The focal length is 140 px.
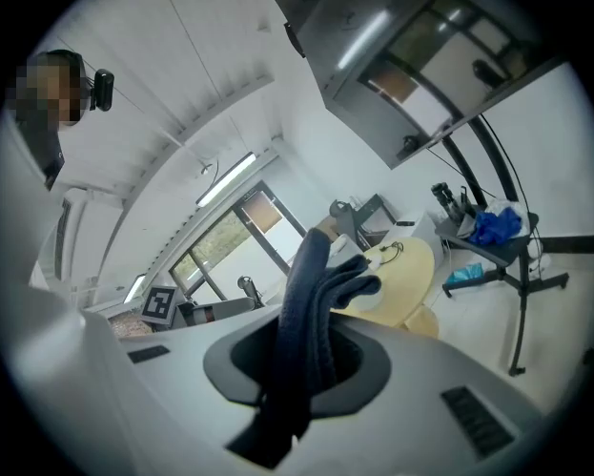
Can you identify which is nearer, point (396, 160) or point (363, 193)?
point (396, 160)

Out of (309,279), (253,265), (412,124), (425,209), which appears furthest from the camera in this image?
(253,265)

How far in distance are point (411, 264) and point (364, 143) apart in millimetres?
1165

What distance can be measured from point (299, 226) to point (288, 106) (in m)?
2.177

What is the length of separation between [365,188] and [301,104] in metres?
1.255

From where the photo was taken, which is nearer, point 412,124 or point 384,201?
point 412,124

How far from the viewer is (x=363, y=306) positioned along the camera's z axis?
439 mm

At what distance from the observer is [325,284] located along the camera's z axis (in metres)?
0.087

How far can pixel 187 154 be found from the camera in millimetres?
1484

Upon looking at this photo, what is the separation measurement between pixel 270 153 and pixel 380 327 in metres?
3.267

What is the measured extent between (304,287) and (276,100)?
2.453 m

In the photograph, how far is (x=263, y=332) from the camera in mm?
70

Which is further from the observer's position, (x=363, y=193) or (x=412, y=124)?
(x=363, y=193)

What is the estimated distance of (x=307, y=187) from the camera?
2.846 m

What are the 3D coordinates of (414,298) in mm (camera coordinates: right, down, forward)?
(329, 173, 320)

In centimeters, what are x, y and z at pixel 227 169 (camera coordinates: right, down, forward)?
(-131.2, -127.9, 237.3)

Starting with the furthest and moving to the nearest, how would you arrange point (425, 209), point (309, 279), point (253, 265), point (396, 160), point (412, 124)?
1. point (253, 265)
2. point (425, 209)
3. point (396, 160)
4. point (412, 124)
5. point (309, 279)

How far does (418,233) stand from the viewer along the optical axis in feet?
3.092

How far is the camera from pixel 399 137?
0.503m

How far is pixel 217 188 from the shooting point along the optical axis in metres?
1.970

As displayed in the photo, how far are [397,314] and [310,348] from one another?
40.3 centimetres

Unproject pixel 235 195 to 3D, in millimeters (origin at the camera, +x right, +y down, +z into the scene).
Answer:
(-1289, -898, 2812)

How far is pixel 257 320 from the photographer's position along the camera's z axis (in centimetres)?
7.3
